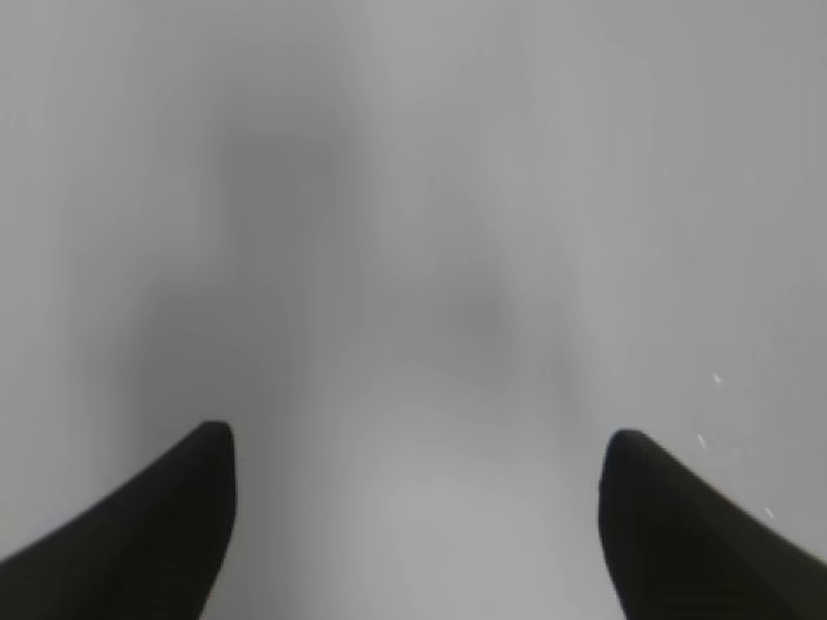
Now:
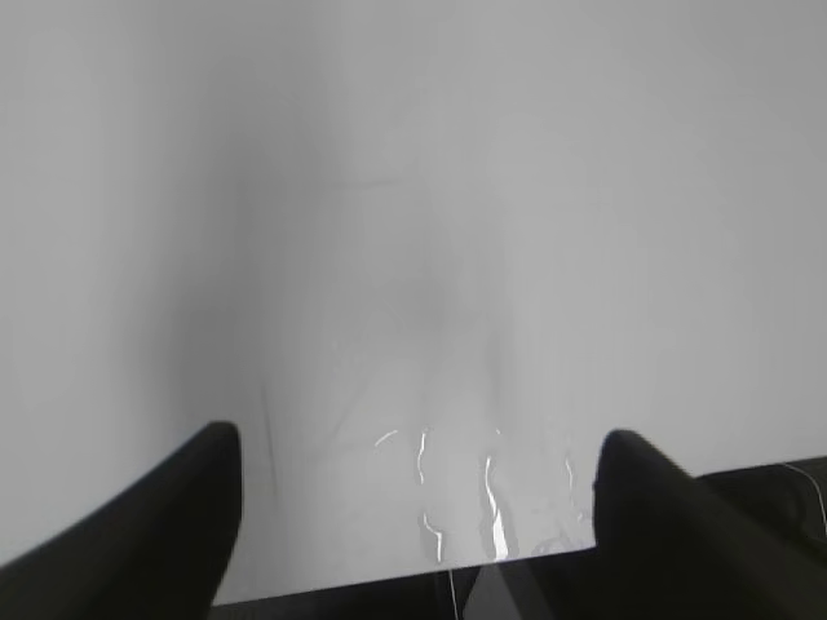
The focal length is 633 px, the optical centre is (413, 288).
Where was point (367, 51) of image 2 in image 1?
out of view
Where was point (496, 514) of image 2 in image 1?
out of view
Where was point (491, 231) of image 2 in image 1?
out of view
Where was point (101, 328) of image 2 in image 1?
out of view
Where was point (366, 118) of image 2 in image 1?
out of view
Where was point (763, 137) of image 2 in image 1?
out of view
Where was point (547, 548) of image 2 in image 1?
out of view
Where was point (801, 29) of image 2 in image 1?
out of view
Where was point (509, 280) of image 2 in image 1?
out of view
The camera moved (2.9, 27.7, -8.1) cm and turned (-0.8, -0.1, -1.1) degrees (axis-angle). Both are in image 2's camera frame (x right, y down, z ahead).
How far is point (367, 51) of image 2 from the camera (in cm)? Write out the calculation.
In image 1: out of view, so can't triangulate
Depth by eye ≈ 29.0 cm
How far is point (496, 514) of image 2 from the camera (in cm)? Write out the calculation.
In image 1: out of view, so can't triangulate
Depth by eye ≈ 27.0 cm
